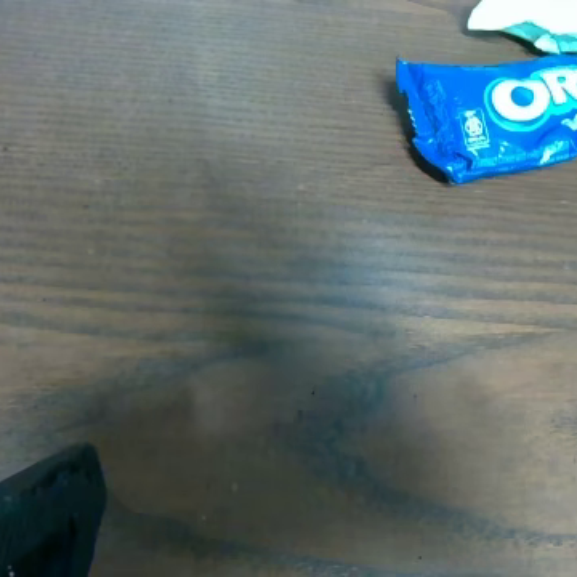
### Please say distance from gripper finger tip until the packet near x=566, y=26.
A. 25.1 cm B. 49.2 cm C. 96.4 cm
A

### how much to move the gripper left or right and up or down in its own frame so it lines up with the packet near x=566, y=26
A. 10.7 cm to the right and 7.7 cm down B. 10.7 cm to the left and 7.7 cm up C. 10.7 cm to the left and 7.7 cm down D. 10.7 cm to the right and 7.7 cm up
D

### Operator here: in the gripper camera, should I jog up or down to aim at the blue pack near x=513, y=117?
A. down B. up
B

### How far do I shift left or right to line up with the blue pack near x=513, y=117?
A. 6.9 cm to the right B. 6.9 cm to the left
A

